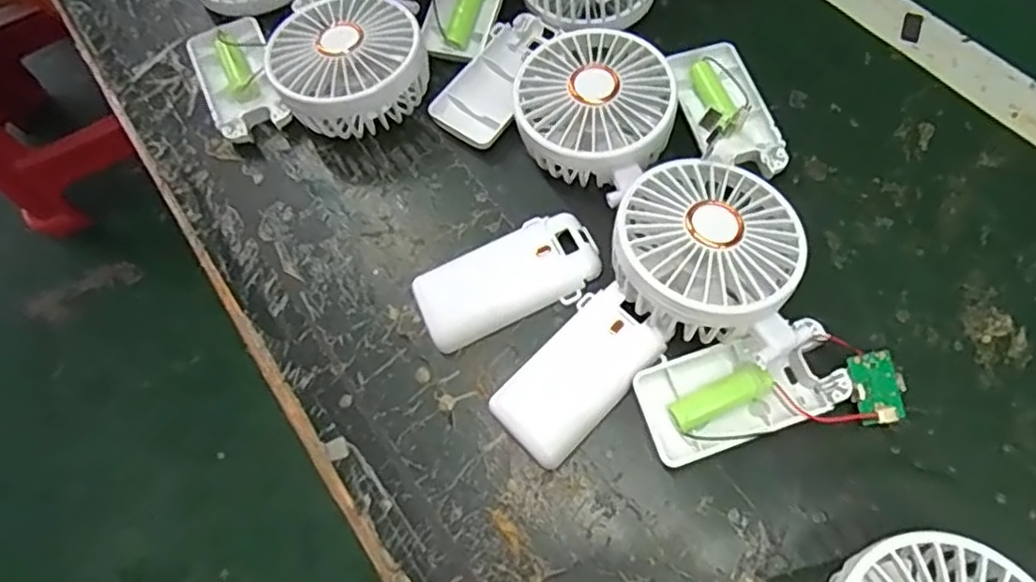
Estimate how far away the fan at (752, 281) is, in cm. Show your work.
Endpoints: (683, 159), (743, 445)
Physical span: about 13.7 cm
Span in pixels = sqrt((743 - 683)^2 + (445 - 159)^2) = 292 px
Focal length: about 660 px
Depth = focal length * physical span / span in pixels = 660 * 13.7 / 292 = 31.0 cm
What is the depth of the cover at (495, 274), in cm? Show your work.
Endpoints: (423, 321), (591, 238)
Physical span: about 9.6 cm
Span in pixels = sqrt((591 - 423)^2 + (321 - 238)^2) = 187 px
Depth = focal length * physical span / span in pixels = 660 * 9.6 / 187 = 33.9 cm
